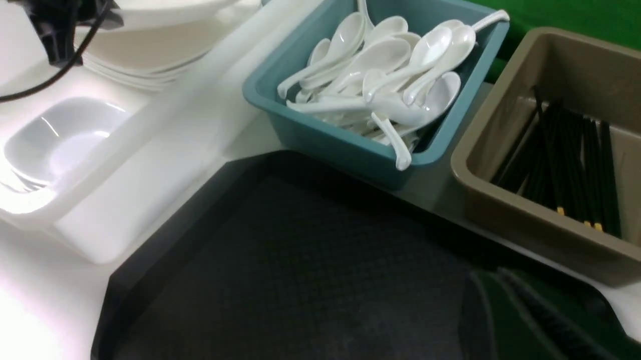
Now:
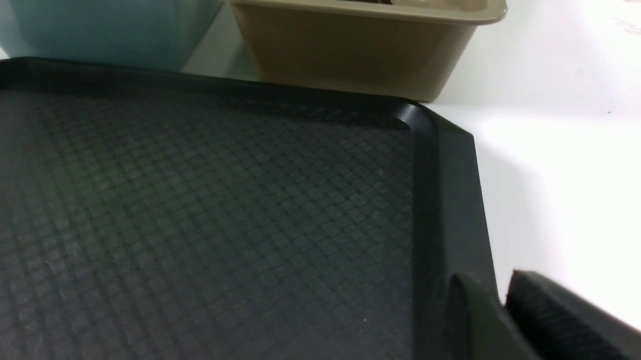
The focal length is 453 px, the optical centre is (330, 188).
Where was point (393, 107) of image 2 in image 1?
[577, 294]
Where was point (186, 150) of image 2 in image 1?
[399, 284]
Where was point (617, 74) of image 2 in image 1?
out of view
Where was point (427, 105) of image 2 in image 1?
[610, 293]
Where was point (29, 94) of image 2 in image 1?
[293, 187]
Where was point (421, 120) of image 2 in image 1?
[599, 321]
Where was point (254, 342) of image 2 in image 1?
out of view
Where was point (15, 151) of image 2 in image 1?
[283, 246]
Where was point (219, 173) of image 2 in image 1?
[421, 319]
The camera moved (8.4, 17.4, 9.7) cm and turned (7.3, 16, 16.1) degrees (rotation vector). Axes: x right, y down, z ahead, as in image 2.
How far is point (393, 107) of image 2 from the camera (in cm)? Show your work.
In image 1: (577, 294)
Lens distortion: small
Corrected for the turn = (577, 294) rotated by (-7.3, -16, -16.1) degrees = (462, 290)
Shift in y = 290 - 107 = 183 px
Pixels from centre = 290 - 188 = 102 px
Depth = (focal length * move down - pixels from centre * move ahead) / shift = (453 * 17.4 - 102 * 9.7) / 183 = (7882.2 - 989.4) / 183 = 6892.8 / 183 = 37.7 cm
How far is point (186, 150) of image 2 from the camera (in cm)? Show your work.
In image 1: (399, 284)
Lens distortion: small
Corrected for the turn = (399, 284) rotated by (-7.3, -16, -16.1) degrees = (306, 339)
Shift in y = 339 - 150 = 189 px
Pixels from centre = 339 - 188 = 151 px
Depth = (focal length * move down - pixels from centre * move ahead) / shift = (453 * 17.4 - 151 * 9.7) / 189 = (7882.2 - 1464.7) / 189 = 6417.5 / 189 = 34.0 cm
